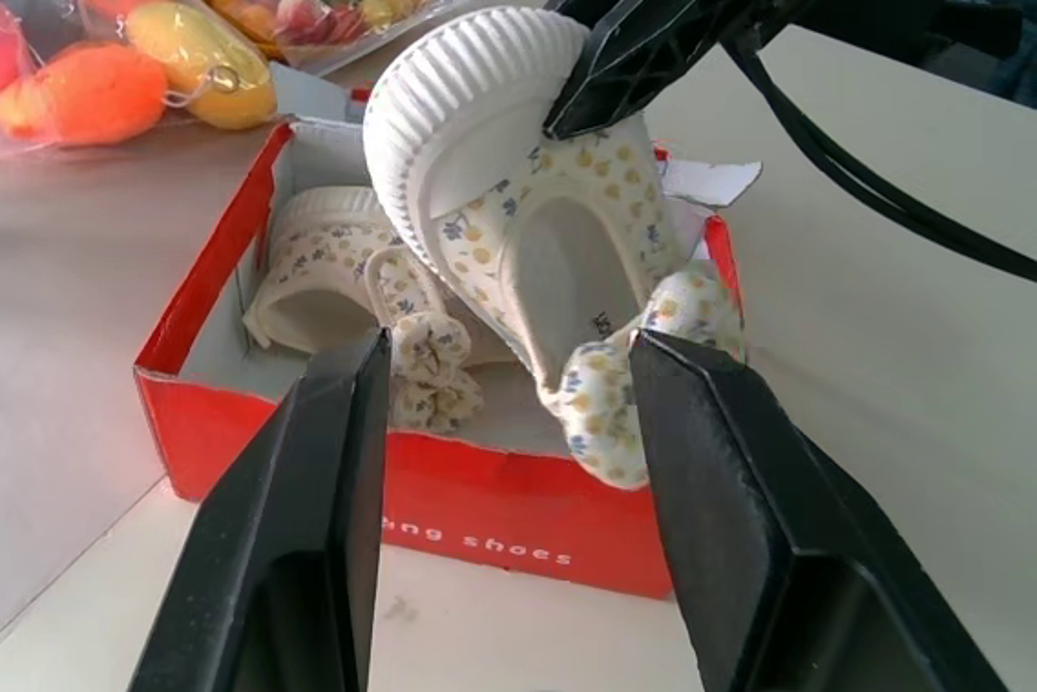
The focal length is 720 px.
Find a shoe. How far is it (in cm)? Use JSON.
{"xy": [548, 234], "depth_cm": 18.4}
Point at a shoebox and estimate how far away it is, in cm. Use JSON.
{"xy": [495, 495], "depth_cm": 21.4}
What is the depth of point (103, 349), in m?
0.286
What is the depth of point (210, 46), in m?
0.372
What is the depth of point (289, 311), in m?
0.269
